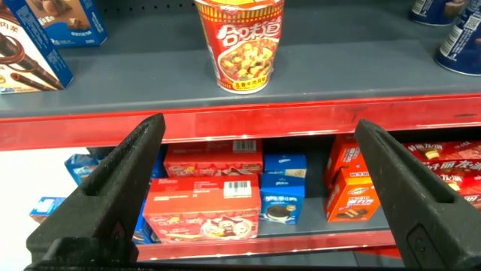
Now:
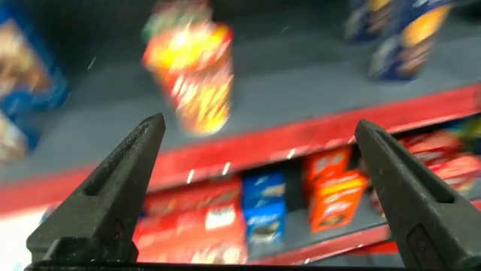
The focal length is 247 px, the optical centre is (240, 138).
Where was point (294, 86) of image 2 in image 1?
[344, 60]
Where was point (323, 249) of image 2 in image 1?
[337, 241]
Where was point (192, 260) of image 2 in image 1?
[201, 227]
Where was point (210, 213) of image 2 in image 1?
[226, 185]
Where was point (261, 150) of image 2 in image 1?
[301, 121]
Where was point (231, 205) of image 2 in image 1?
[249, 181]
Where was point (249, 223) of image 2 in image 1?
[264, 201]
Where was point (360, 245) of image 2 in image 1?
[375, 245]
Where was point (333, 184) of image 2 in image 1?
[359, 176]
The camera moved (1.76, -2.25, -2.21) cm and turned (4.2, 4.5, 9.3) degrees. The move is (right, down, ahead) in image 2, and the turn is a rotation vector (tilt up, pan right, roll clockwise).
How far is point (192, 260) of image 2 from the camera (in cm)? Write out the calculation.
Match in image 1: (201, 227)
Lens distortion: small
Without the rotation = (201, 227) rotated by (-4.2, -4.5, -9.3) degrees = (197, 256)
Disparity in x = 197 - 192 = 5 px, too small to triangulate
Depth ≈ 51.2 cm
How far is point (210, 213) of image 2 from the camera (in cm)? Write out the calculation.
Match in image 1: (226, 185)
Lens distortion: small
Without the rotation = (226, 185) rotated by (-4.2, -4.5, -9.3) degrees = (216, 208)
Disparity in x = 216 - 210 = 6 px, too small to triangulate
Depth ≈ 53.8 cm
